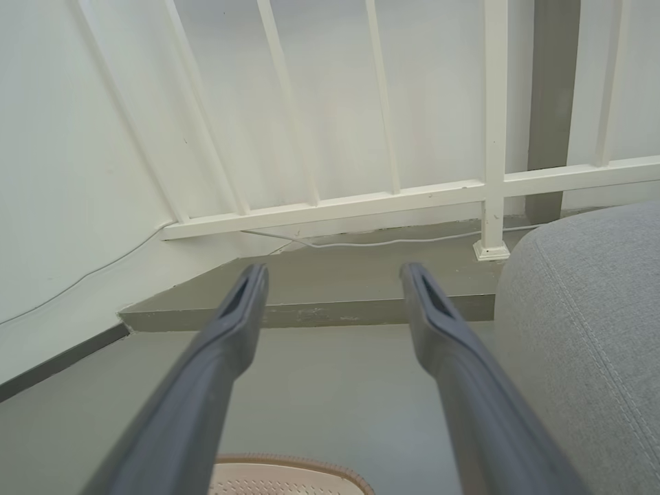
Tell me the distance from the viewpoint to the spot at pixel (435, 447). 518 millimetres
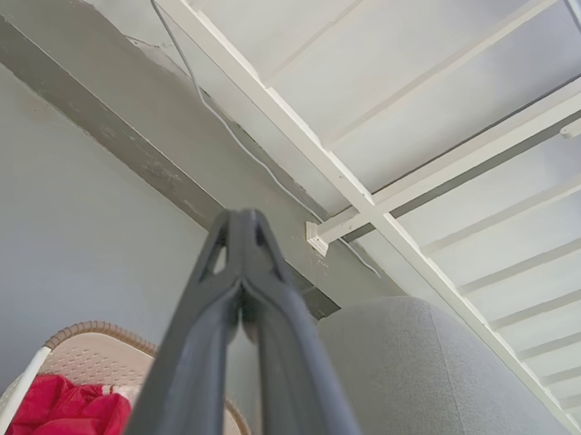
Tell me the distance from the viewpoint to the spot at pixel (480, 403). 588 millimetres
